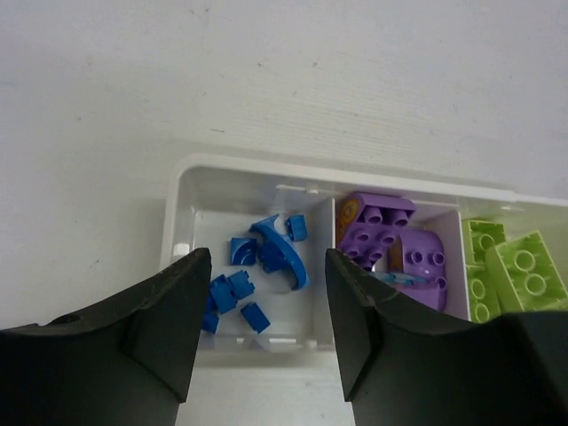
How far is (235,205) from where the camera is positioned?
21.7cm

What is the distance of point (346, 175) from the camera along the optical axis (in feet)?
0.61

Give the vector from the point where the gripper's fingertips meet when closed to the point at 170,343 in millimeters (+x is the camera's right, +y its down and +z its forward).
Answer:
(-26, 19, -53)

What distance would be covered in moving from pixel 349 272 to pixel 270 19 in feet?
0.79

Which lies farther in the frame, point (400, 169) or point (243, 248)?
point (400, 169)

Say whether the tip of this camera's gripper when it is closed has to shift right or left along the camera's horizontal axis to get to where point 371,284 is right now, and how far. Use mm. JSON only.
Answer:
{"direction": "right", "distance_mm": 30}

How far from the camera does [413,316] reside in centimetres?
7.6

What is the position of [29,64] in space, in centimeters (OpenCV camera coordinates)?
(-16.6, -9.9, 22.2)

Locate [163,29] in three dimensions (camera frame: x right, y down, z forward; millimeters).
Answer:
(-89, -137, 250)

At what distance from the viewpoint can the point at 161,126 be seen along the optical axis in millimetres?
232

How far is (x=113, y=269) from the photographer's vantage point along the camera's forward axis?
0.20 metres

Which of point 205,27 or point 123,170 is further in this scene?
point 205,27

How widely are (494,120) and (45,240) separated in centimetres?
35.5

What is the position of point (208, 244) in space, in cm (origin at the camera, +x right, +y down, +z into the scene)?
(-4.9, 1.7, 21.8)

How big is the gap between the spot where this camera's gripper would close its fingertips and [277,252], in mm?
51

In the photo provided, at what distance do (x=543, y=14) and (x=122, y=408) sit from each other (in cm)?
48.0

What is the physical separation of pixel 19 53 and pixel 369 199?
0.786ft

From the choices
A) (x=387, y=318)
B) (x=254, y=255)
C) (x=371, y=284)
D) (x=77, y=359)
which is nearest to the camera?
(x=77, y=359)

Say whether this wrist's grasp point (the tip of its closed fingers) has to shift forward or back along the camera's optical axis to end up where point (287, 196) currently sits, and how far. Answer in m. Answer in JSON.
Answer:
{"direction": "forward", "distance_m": 0.054}

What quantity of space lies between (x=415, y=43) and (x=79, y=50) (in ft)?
0.88

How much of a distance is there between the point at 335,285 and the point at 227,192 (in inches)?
3.76

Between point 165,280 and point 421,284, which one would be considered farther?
point 421,284

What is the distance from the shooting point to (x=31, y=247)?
198 mm

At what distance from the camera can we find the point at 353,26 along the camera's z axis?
29.2cm

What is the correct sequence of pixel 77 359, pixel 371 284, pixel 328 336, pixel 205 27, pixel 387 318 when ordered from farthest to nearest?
pixel 205 27 → pixel 328 336 → pixel 371 284 → pixel 387 318 → pixel 77 359

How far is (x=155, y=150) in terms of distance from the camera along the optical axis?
0.747 ft

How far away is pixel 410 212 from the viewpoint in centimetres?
18.9
